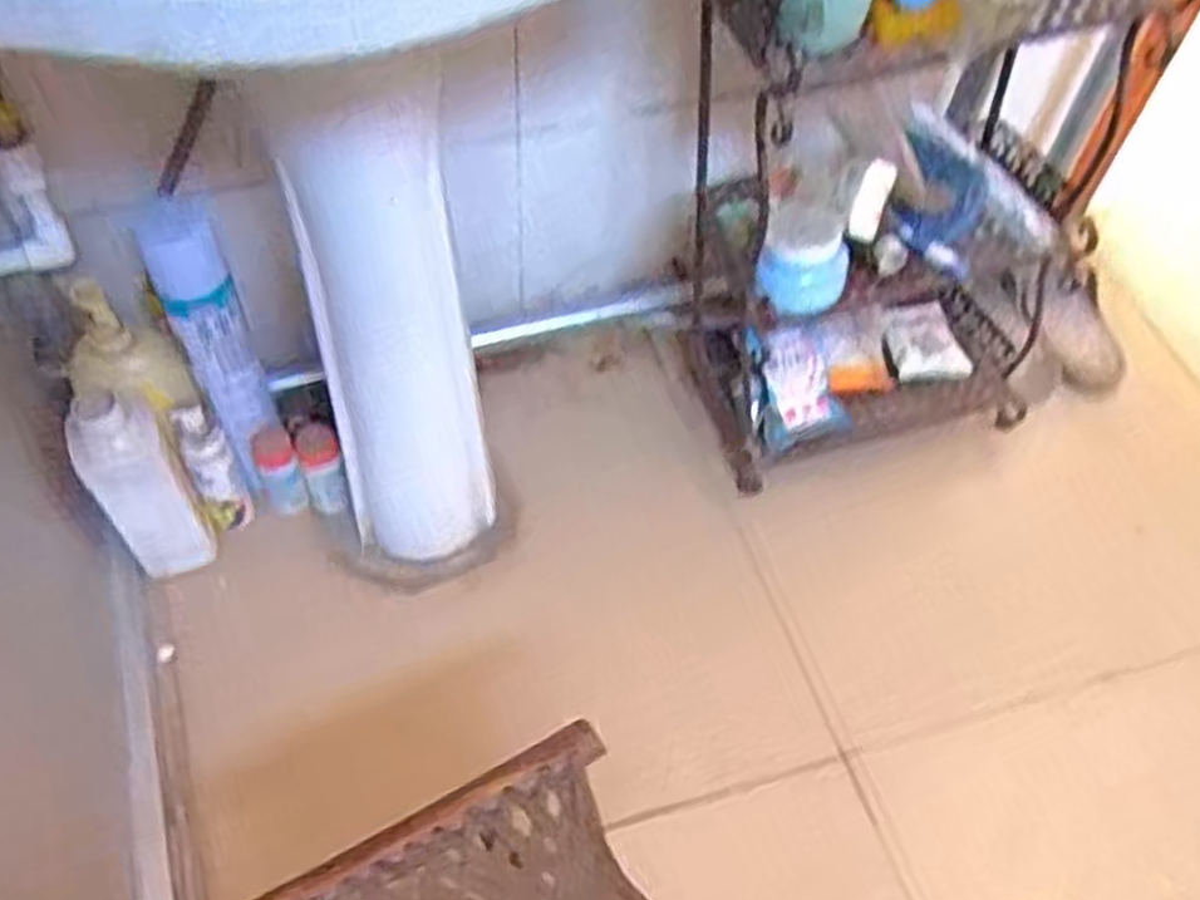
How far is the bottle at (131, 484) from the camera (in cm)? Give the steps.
Edge pixels: (85, 389), (183, 576)
Physical size ≈ 20.2 cm
Apparent size = √((183 - 85)² + (576 - 389)²) = 211 px
Focal length ≈ 1010 px
Depth = focal length · physical size / apparent size = 1010 · 20.2 / 211 = 96.7 cm
